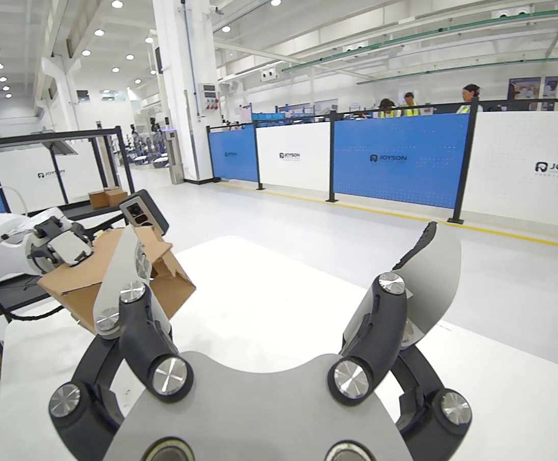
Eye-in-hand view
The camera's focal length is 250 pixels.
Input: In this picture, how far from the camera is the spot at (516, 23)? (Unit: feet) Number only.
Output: 11.5
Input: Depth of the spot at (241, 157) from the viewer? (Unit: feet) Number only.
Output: 12.2
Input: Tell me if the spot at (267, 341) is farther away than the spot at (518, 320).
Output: no
